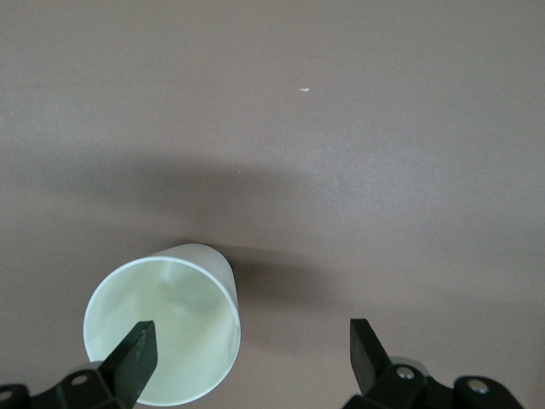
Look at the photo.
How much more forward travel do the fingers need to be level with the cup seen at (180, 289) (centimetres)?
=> ~7.8 centimetres
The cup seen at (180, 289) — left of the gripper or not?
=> yes
